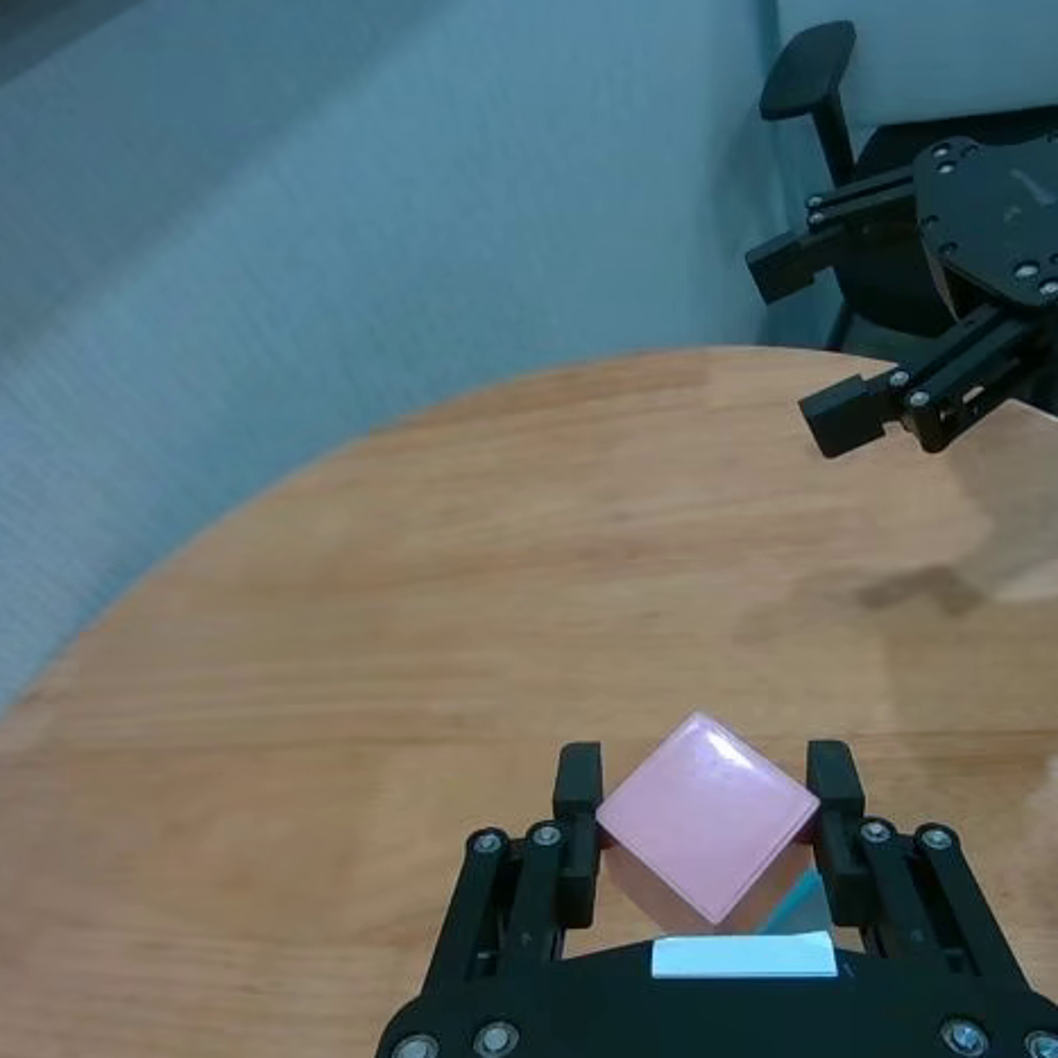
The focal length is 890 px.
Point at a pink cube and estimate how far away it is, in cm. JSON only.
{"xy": [707, 823], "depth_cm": 15.7}
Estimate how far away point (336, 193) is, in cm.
59.4
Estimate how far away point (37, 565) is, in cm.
44.8
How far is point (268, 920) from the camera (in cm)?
31.6
